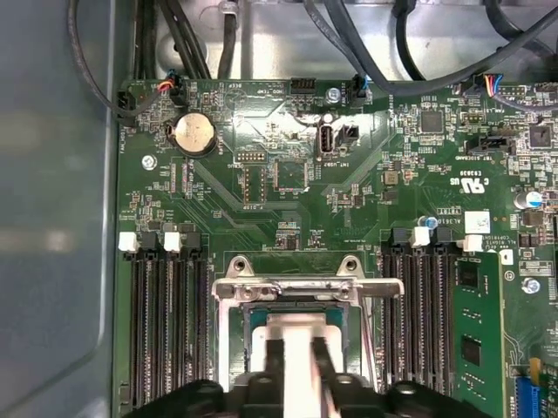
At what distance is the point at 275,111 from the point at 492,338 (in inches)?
5.70

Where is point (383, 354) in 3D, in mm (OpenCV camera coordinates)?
(52, 70, 170)

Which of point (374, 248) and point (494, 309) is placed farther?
point (374, 248)

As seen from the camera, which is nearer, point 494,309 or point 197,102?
point 494,309

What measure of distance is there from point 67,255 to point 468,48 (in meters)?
0.23

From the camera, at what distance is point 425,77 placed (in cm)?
19.5

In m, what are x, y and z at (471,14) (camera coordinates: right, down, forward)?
(0.113, -0.116, 0.199)

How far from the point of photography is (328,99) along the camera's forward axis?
0.18 metres

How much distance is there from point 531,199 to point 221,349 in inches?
6.70

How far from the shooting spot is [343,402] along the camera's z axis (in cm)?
9.5

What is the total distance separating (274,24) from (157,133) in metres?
0.09

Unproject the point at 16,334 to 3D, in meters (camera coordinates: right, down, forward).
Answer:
(-0.083, 0.039, 0.109)

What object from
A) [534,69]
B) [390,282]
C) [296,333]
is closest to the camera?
[390,282]

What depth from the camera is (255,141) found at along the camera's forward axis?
0.18 meters

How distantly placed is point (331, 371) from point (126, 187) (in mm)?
130

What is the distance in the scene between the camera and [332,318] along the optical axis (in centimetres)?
16.7

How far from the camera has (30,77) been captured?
116mm

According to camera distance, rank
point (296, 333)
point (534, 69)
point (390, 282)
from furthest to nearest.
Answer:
point (534, 69) → point (296, 333) → point (390, 282)

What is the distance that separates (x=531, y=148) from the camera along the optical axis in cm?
18.0

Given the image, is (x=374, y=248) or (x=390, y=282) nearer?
(x=390, y=282)

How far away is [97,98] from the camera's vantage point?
0.16 meters

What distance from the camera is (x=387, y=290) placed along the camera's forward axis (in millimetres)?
135

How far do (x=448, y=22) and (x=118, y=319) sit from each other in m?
0.24
